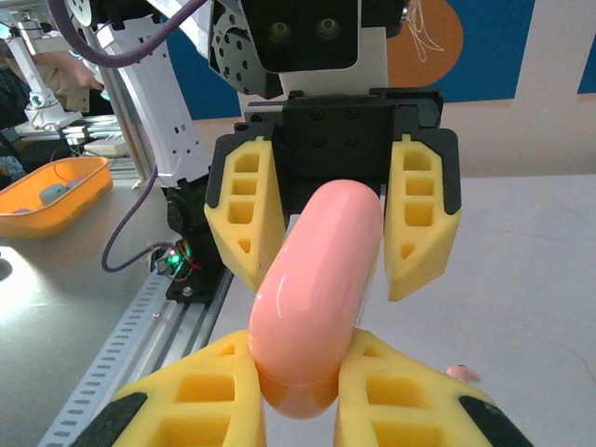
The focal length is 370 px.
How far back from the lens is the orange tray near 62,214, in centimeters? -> 68.3 centimeters.
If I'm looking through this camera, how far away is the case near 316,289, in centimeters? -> 7.2 centimeters.
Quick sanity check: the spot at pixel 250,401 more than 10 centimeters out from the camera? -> Nope.
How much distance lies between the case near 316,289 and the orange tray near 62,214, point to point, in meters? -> 0.756 meters.
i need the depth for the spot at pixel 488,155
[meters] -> 0.755 meters.
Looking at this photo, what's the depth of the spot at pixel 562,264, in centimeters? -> 49.0 centimeters.
